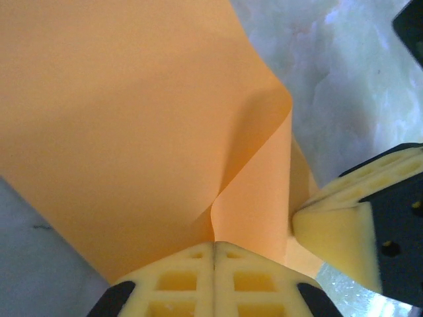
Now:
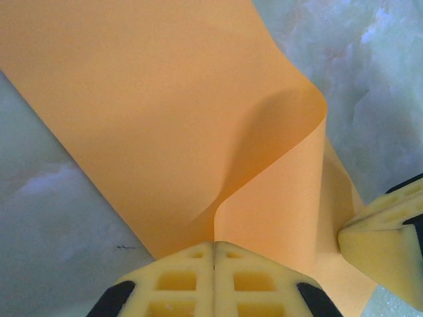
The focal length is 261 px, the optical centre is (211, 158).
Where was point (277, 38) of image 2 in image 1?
[242, 0]
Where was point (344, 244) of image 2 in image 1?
[298, 226]
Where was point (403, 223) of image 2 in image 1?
[359, 201]
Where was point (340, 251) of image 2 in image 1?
[293, 233]
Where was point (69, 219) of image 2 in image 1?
out of view
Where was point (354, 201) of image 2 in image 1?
[310, 183]
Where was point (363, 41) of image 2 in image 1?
[326, 22]
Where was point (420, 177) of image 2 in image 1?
[371, 161]
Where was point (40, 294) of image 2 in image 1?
out of view
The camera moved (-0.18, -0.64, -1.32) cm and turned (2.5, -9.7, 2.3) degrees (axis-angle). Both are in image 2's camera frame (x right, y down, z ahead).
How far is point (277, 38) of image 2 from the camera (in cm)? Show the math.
In image 1: (242, 0)
Lens distortion: small
Corrected for the turn = (242, 0) rotated by (-2.5, 9.7, -2.3) degrees = (280, 8)
Parallax in y = 8 - 38 = -30 px
Pixels from centre = 8 - 158 = -150 px
Depth = (focal length * move down - pixels from centre * move ahead) / parallax = (261 * (-0.64) - (-150) * (-1.32)) / (-30) = (-167.04 - 198) / (-30) = -365.04 / (-30) = 12.2 cm
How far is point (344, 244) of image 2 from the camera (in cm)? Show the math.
In image 1: (298, 226)
Lens distortion: small
Corrected for the turn = (298, 226) rotated by (-2.5, 9.7, -2.3) degrees = (355, 239)
Parallax in x = 355 - 344 = 11 px
Pixels from centre = 355 - 211 = 144 px
Depth = (focal length * move right - pixels from centre * move ahead) / parallax = (261 * (-0.18) - 144 * (-1.32)) / 11 = (-46.98 - (-190.08)) / 11 = 143.1 / 11 = 13.0 cm
